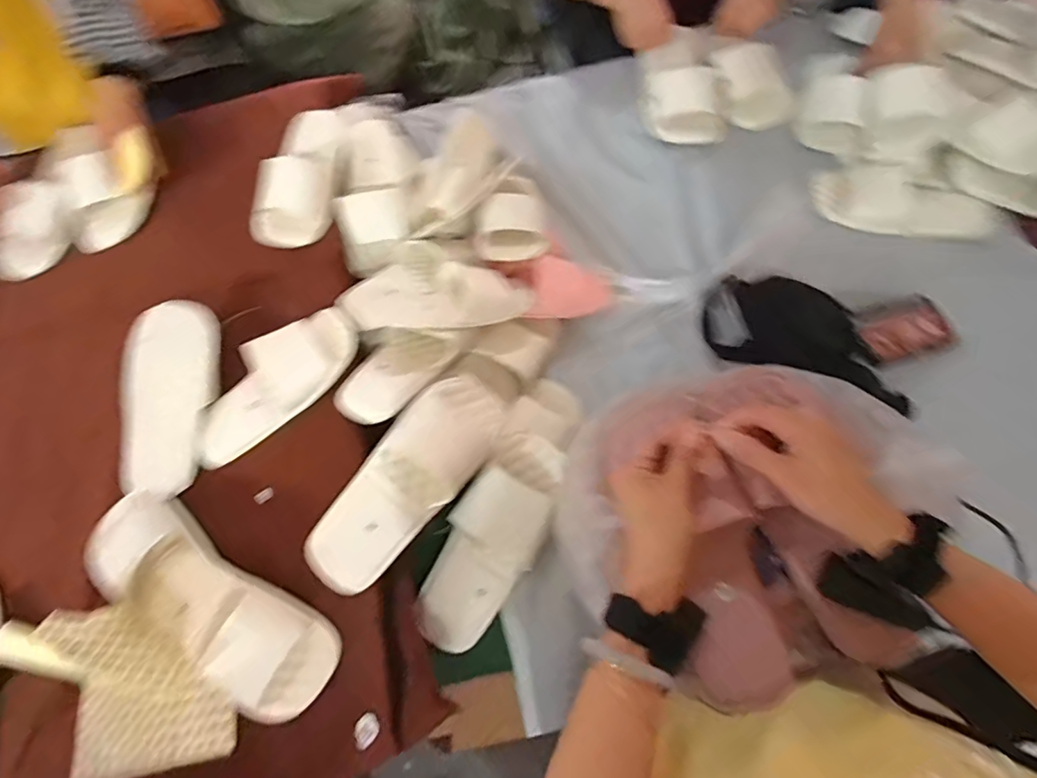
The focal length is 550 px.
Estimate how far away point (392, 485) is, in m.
0.610
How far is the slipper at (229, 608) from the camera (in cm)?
61.4
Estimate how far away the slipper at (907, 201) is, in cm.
85.0
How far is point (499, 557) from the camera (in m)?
0.647
